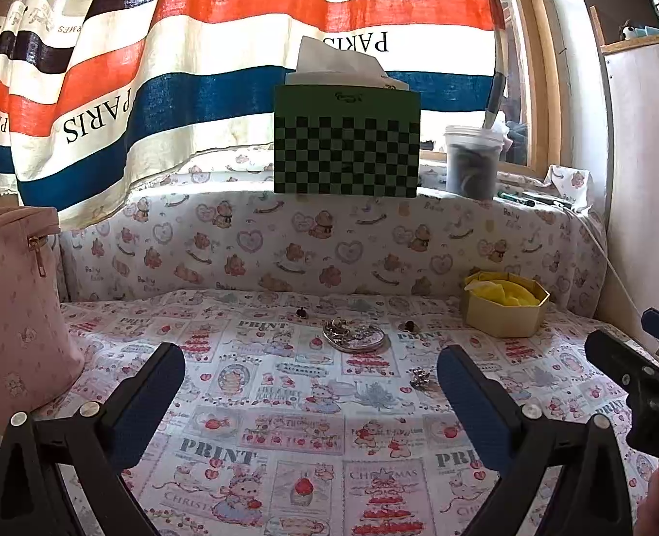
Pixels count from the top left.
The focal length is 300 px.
**please estimate depth for the point at x=261, y=248
Use centimeters. A rough figure will do. Spell it out.**
thirty-nine centimetres

**Is the point at x=283, y=112 at a shallower depth than the point at x=176, y=400? (Y/N)**
N

**Is the point at x=396, y=400 set back farther from the camera than the point at x=349, y=43? (Y/N)**
N

**Could you figure out which of the point at x=201, y=159 and the point at x=171, y=377 is farther away?**
the point at x=201, y=159

